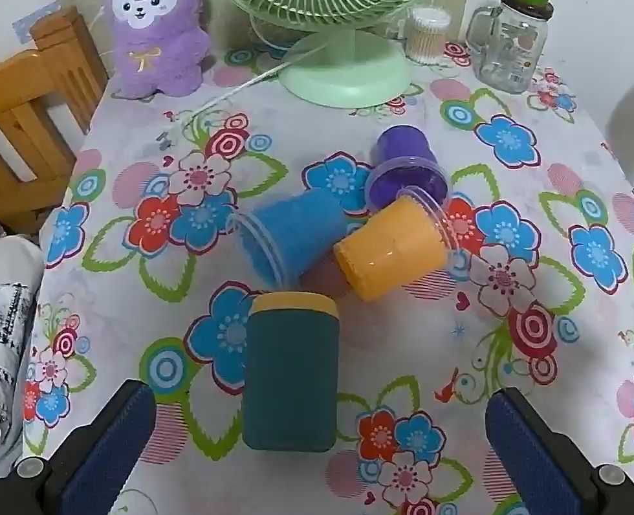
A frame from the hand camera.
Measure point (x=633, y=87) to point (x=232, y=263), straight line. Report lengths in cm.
Straight line: 91.2 centimeters.

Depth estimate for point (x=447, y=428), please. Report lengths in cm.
Depth: 28.4 centimeters.

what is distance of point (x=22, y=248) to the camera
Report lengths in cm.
It's roughly 55.6 centimeters from the lens.

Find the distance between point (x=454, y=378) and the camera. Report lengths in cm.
Looks like 30.4 centimeters.

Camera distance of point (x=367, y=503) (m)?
Somewhere near 0.258 meters.

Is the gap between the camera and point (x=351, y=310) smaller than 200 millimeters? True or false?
False

